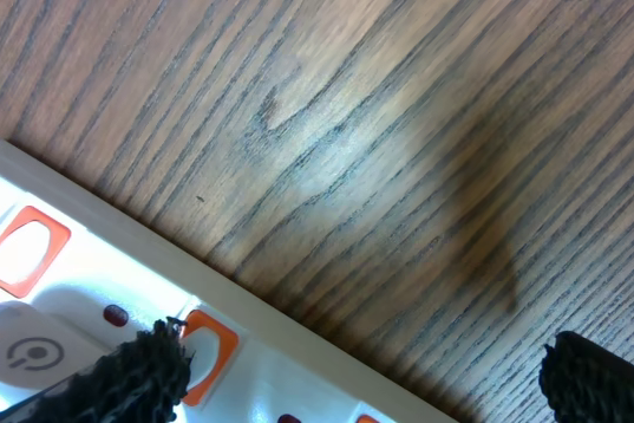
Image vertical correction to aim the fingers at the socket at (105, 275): up
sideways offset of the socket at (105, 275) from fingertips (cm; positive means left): 7
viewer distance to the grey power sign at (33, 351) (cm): 8
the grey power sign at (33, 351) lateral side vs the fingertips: left
